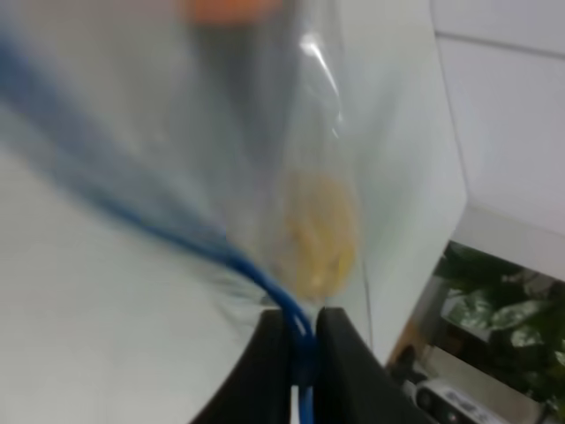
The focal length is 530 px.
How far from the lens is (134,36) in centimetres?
19.5

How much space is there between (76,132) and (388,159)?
0.321m

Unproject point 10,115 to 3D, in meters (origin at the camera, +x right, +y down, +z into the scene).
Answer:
(-0.087, -0.031, 0.170)

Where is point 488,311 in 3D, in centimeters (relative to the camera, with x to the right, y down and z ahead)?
(59.7, 28.4, 159.9)

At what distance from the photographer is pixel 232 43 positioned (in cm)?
24.0

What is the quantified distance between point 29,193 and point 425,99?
0.375 metres

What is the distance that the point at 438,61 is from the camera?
1.562ft

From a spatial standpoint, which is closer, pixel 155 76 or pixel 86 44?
pixel 86 44

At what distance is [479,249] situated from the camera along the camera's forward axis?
1.101 meters

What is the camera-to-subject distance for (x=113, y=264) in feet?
0.741

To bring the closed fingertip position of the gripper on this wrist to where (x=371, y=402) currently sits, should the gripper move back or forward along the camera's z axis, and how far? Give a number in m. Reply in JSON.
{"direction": "back", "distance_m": 0.041}

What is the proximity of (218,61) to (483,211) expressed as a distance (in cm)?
68.1

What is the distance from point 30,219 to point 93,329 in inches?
2.50

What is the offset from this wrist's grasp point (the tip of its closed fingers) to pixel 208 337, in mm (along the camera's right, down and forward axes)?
(-47, 37, 173)

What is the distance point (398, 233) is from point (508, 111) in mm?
160

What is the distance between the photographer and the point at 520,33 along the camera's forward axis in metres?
0.418

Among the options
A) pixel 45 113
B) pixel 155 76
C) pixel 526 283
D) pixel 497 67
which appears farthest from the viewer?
pixel 526 283

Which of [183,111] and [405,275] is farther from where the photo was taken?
[405,275]

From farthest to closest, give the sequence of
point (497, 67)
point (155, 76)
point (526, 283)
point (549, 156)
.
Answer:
point (526, 283) → point (549, 156) → point (497, 67) → point (155, 76)

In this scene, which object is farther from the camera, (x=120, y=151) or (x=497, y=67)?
(x=497, y=67)

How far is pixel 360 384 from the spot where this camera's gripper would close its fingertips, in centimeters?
3.7

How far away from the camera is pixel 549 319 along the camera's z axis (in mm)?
1584

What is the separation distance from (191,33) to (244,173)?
8.5cm

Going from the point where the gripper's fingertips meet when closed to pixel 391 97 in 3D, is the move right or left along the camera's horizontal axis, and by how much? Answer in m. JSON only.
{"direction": "right", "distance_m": 0.078}

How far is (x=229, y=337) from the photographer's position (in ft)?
1.017

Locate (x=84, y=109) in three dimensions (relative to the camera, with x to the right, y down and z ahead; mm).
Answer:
(-71, -37, 190)

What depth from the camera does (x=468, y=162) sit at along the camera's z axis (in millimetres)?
685
